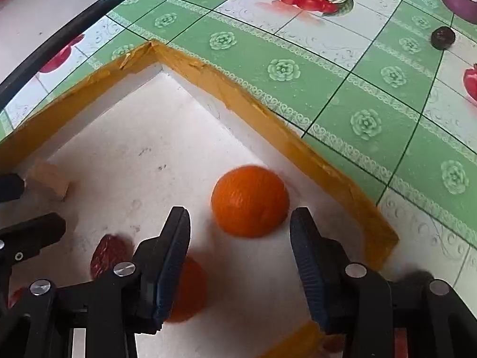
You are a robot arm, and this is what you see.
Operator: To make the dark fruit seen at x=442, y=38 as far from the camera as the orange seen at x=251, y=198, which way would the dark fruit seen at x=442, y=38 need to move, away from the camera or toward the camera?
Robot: toward the camera
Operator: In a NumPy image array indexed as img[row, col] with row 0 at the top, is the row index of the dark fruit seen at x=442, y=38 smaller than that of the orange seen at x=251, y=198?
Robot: yes
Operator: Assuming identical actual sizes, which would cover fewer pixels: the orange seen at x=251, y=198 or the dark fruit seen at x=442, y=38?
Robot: the dark fruit
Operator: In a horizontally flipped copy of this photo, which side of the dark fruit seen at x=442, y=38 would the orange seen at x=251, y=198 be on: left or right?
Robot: right
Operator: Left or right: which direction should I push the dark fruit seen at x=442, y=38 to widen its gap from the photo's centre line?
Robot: right
